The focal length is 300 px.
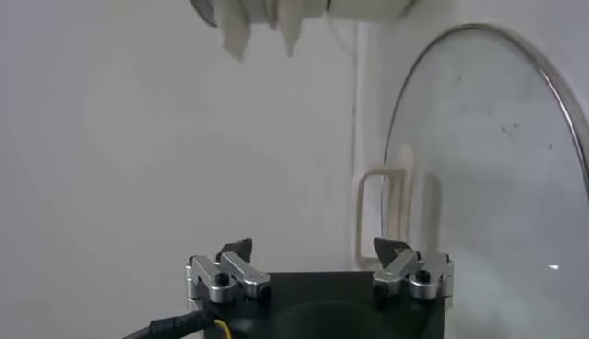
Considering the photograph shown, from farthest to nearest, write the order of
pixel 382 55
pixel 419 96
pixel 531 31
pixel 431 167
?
pixel 382 55, pixel 419 96, pixel 431 167, pixel 531 31

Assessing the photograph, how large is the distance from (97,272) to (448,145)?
0.767 metres

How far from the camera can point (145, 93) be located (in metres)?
0.628

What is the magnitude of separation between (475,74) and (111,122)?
26.59 inches

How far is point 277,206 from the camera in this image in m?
0.650

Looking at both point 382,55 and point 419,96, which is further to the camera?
point 382,55

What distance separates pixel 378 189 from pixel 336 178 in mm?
200

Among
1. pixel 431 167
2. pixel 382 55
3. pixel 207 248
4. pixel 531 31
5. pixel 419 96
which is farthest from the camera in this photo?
pixel 207 248

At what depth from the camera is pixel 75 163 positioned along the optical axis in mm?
651

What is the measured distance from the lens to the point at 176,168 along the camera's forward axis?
2.118 ft

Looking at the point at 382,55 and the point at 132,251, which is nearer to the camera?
the point at 382,55

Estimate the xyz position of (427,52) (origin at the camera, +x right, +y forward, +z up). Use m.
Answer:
(0.120, 0.278, 0.110)

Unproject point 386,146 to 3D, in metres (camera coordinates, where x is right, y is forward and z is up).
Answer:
(0.120, 0.409, 0.036)

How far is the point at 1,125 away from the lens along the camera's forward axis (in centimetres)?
64.4

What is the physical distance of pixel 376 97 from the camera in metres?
0.455

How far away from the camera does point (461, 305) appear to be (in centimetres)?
21.9

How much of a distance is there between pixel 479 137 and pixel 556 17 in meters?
0.074

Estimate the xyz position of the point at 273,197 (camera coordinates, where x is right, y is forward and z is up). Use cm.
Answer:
(-5.0, 64.8, -5.4)

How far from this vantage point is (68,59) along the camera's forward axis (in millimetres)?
626

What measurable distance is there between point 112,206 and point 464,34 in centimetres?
71.1

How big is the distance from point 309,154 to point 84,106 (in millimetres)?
489

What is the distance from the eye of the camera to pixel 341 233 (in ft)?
2.144

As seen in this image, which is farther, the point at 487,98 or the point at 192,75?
the point at 192,75
